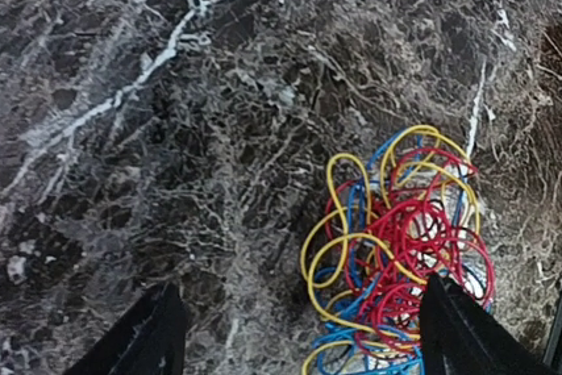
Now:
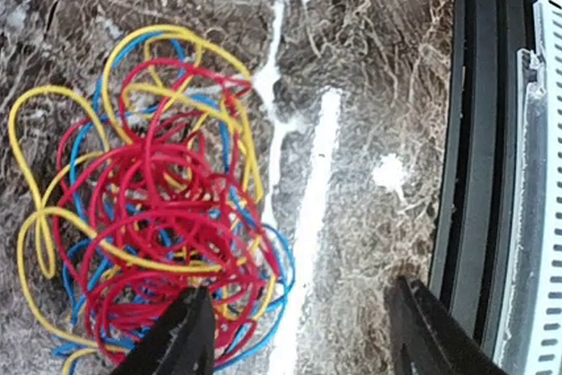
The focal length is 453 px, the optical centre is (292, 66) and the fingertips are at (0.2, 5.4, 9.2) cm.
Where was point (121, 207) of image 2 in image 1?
[403, 239]
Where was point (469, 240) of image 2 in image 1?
out of view
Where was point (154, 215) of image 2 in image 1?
[422, 247]
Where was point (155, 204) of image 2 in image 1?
[422, 240]
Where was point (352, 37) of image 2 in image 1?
[519, 149]
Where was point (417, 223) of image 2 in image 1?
[548, 291]
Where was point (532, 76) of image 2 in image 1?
out of view
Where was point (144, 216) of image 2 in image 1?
[412, 245]
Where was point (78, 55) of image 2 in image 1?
[334, 133]
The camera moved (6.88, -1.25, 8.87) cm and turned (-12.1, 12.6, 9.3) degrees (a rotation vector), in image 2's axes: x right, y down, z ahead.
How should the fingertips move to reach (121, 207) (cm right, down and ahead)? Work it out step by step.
In image 1: (403, 239)
Lens distortion: too large to triangulate
Depth ~ 13.1 cm
Right of the camera ~ -5.4 cm
Down from the camera ~ 4.4 cm
From the fingertips = (right, down, depth) - fingertips = (-5.4, 4.4, 13.1) - (0.2, 5.4, 9.2) = (-5.6, -1.0, 3.9) cm
Between the fingers? no
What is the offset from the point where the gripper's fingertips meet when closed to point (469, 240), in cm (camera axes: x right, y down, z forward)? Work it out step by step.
In image 1: out of view, so can't triangulate
Depth ~ 23.4 cm
Right of the camera ~ 10.2 cm
Down from the camera ~ 10.0 cm
From the fingertips = (right, down, depth) - fingertips = (10.2, 10.0, 23.4) - (0.2, 5.4, 9.2) = (10.0, 4.6, 14.2) cm
Between the fingers? no
